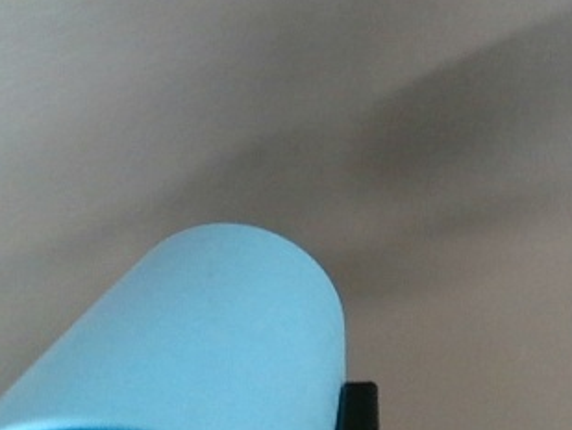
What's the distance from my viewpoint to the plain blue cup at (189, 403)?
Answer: about 12.2 cm
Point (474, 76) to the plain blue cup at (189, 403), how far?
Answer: about 14.3 cm
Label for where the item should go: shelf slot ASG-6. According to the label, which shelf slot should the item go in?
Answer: The item should go in shelf slot ASG-6.
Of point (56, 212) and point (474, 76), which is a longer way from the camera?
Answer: point (56, 212)
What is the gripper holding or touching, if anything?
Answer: A small black part, possibly a gripper finger, appears to be against the side of a light blue rounded object.
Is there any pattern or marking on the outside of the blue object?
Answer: No, its visible outer surface looks smooth and plain, with no printed pattern or marking.
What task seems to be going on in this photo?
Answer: A light blue, cup-like object seems to be being handled, though the exact task isn't clear from this view.
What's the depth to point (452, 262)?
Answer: about 25.1 cm
